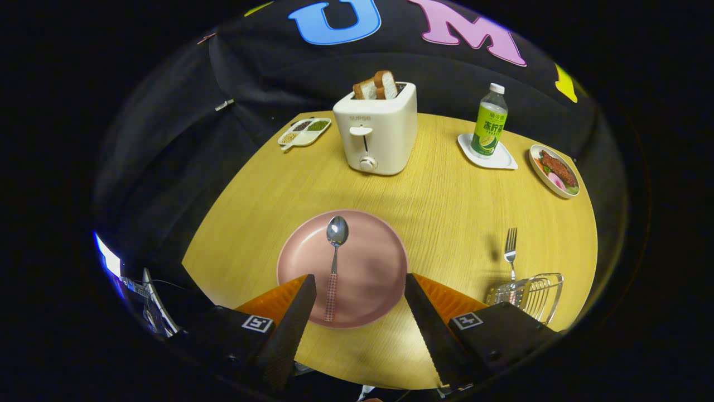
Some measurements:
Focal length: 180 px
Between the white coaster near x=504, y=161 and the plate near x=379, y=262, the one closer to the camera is the plate.
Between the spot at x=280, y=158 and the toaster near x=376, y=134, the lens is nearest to the toaster near x=376, y=134.
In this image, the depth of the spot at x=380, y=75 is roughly 0.248 m.
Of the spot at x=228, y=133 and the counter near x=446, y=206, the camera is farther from the spot at x=228, y=133.
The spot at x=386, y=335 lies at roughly 0.191 m from the camera.
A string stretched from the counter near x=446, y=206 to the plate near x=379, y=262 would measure 0.160 m.
